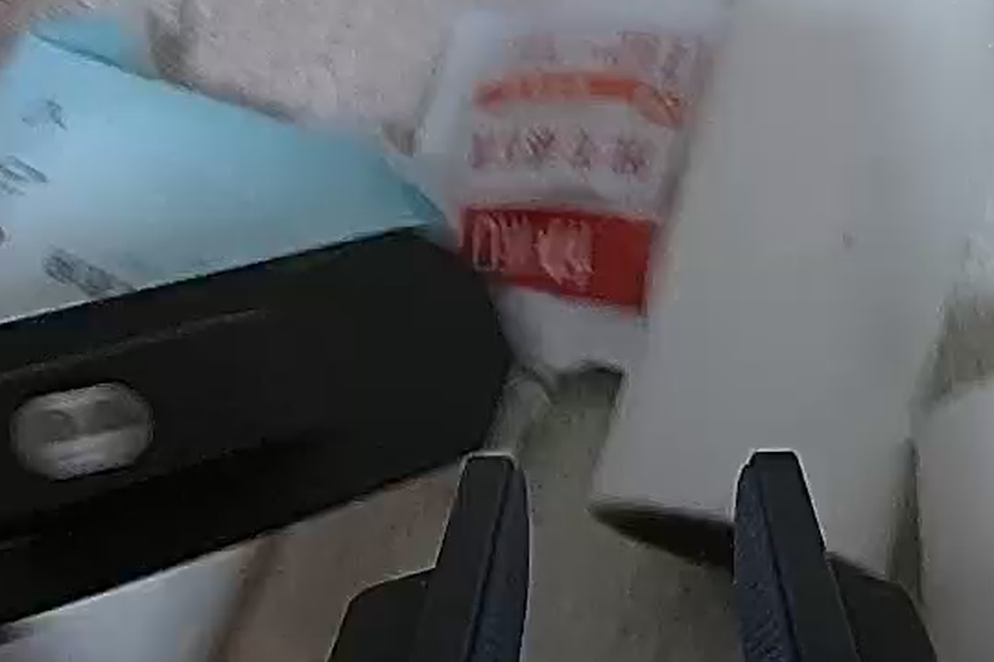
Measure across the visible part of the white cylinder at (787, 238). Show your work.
Real span ~ 4.4 cm
Opposite edges: (673, 210), (954, 279)
Span in pixels = sqrt((954 - 673)**2 + (279 - 210)**2) = 289 px
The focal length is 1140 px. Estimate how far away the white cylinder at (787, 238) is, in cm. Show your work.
Distance from the camera = focal length * real span / span in pixels = 1140 * 4.4 / 289 = 17.4 cm
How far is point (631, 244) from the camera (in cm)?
18.6
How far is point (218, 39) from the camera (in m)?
0.21
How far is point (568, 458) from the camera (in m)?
0.18
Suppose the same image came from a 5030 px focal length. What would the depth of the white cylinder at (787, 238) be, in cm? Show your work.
Distance from the camera = focal length * real span / span in pixels = 5030 * 4.4 / 289 = 76.6 cm
